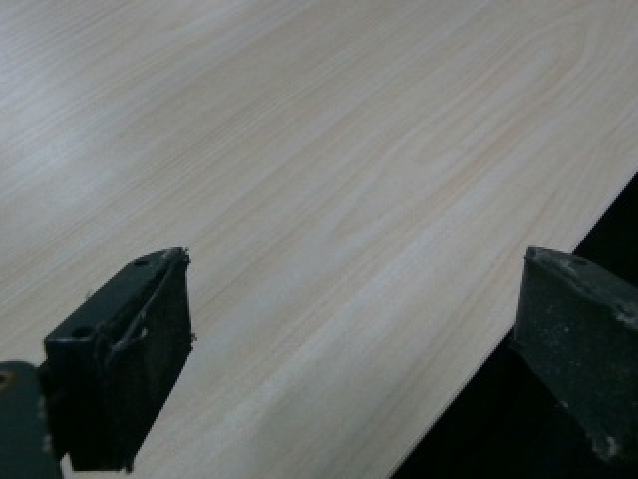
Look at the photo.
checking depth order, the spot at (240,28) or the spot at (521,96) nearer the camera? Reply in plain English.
The spot at (521,96), by the look of it.
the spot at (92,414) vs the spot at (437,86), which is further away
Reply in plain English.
The spot at (437,86) lies farther out.
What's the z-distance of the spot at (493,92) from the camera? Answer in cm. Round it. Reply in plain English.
Roughly 19 cm.
